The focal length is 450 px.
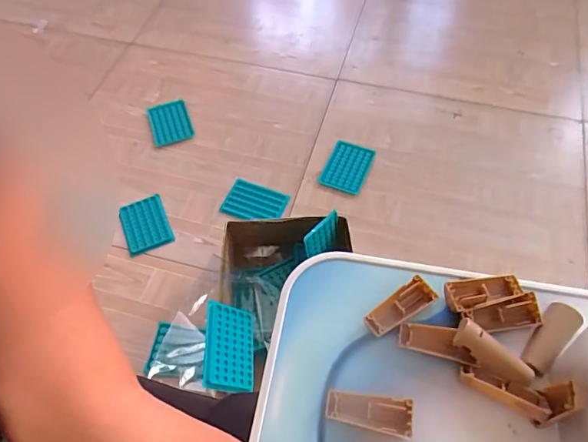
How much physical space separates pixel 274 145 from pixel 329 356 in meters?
0.826

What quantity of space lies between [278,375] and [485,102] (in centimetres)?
110.4

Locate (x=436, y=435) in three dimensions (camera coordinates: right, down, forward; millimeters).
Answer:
(84, 125, 262)

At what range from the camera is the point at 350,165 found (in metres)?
1.052

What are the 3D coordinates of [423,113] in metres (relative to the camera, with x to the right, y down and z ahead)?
(0.323, -0.268, 1.122)

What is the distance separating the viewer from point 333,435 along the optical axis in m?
0.258

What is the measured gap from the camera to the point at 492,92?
3.856 feet

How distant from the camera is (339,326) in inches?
11.76

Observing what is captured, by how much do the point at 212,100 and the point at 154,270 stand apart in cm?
45.2

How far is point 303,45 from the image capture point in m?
1.364

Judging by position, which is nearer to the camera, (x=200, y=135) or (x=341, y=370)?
(x=341, y=370)

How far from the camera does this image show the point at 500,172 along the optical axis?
1.044 meters

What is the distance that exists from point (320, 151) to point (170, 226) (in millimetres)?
388

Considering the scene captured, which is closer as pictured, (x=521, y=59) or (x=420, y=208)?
(x=420, y=208)

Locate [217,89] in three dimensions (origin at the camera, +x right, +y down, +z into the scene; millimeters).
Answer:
(-199, -339, 1164)

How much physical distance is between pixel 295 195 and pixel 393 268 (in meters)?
0.704

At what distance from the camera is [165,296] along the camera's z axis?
904mm

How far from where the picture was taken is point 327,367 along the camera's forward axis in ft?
0.945

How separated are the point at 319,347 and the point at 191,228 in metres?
0.704

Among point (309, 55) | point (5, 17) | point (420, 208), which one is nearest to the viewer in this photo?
point (420, 208)

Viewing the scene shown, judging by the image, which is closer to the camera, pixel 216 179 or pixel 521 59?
pixel 216 179

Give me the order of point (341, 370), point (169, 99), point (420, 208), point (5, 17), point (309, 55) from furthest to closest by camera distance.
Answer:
point (5, 17) > point (309, 55) > point (169, 99) > point (420, 208) > point (341, 370)

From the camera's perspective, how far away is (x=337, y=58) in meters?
1.244
